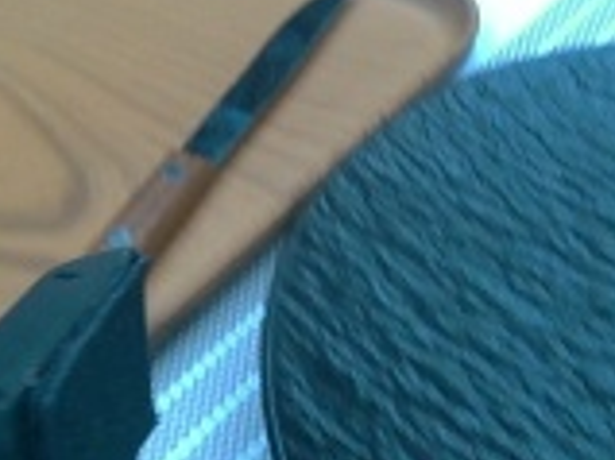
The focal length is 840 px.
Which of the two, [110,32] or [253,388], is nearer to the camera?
[253,388]

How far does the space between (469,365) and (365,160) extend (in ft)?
0.20

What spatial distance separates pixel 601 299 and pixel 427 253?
1.66 inches

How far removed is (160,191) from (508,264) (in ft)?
0.31

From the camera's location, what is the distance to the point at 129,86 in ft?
0.91

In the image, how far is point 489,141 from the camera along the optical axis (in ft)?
0.74

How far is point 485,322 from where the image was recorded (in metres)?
0.19

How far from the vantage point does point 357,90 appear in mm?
269

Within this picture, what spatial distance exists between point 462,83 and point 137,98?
10.5 centimetres

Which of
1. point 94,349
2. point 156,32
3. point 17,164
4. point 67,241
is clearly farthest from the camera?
point 156,32

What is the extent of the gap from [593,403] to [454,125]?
0.282 ft

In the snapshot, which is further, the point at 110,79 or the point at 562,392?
the point at 110,79

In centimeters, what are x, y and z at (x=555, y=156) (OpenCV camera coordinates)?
(6.6, -1.9, 22.3)

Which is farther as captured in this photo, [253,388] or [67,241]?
[67,241]

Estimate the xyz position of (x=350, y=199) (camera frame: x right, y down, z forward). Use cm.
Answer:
(1.1, -0.7, 20.7)

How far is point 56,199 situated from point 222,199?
4.8 centimetres

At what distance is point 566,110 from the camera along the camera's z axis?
9.12 inches

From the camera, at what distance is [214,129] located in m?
0.25

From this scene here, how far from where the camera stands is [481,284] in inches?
7.74

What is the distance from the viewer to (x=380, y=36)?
0.942 ft

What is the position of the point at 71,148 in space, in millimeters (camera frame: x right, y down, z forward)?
(-71, -24, 258)

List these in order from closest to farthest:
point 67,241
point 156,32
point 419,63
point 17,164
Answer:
point 67,241
point 17,164
point 419,63
point 156,32

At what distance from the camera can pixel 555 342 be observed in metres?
0.19
